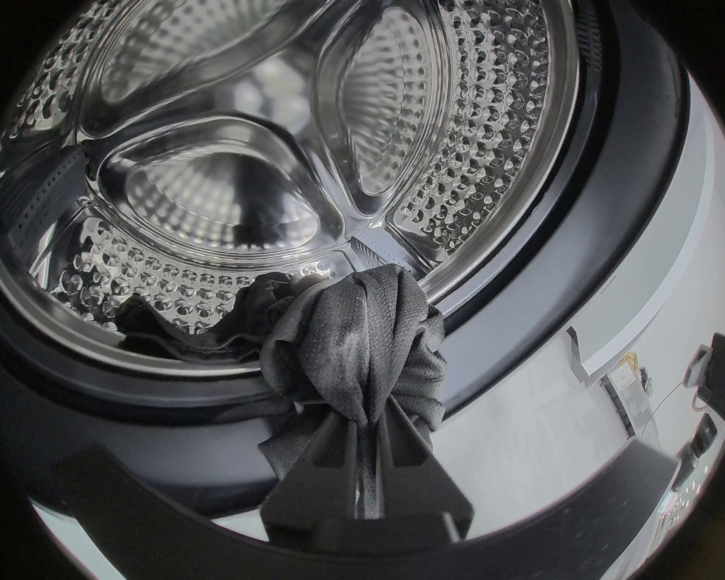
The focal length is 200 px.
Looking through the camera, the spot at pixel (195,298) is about 20.4 centimeters away.
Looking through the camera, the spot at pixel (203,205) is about 20.3 centimeters away.
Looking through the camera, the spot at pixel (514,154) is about 18.1 centimeters away.
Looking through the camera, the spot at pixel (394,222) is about 34.0 centimeters away.
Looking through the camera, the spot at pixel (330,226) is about 31.8 centimeters away.
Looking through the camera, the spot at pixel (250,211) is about 24.6 centimeters away.
